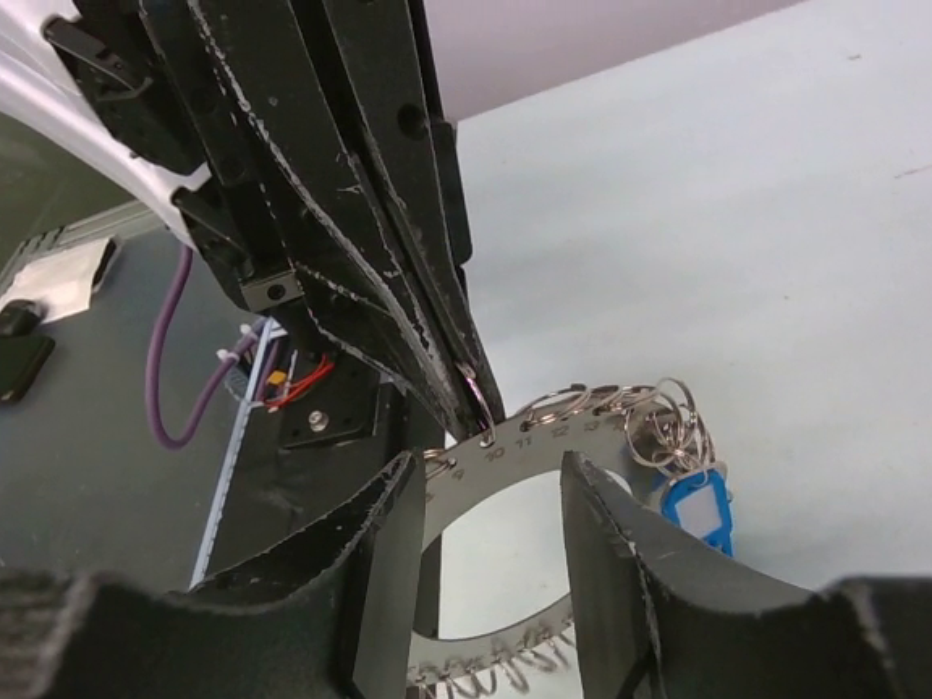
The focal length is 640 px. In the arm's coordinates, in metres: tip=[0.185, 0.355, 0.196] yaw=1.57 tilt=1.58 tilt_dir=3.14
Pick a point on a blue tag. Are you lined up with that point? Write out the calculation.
Blue tag: at (696, 505)
Where the gripper would land if lowered vertically: (628, 680)
Error right in the image ≈ 0.044 m
Error up in the image ≈ 0.025 m
Image right, in the arm's axes = (cos(yaw), sin(yaw)) = (cos(1.57), sin(1.57)) = (0.001, 1.000)
Image up, in the arm's axes = (-sin(yaw), cos(yaw)) = (-1.000, 0.001)
Move = error right × image right + error up × image up = 0.044 × (0.001, 1.000) + 0.025 × (-1.000, 0.001) = (-0.025, 0.044) m
New position = tip + move = (0.185, 0.355) + (-0.025, 0.044) = (0.160, 0.399) m
Distance to move = √((-0.025)² + 0.044²) = 0.051 m
Lined up (within 0.02 m)? 0.051 ≥ 0.02, so no
